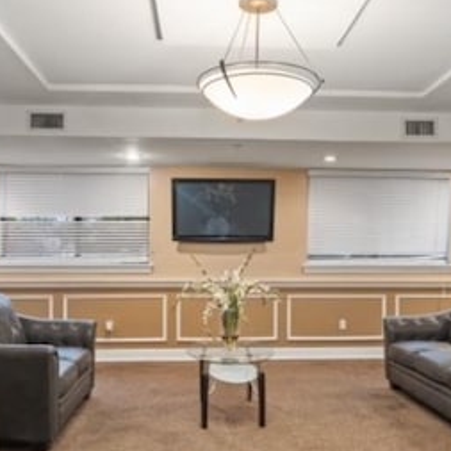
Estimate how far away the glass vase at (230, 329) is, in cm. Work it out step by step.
Edges: (231, 306), (228, 347)
Actual size ≈ 32.1 cm
Size in the image = √((231 - 228)² + (347 - 306)²) = 41 px
Focal length ≈ 540 px
Depth = focal length × actual size / size in the image = 540 × 32.1 / 41 = 422.8 cm
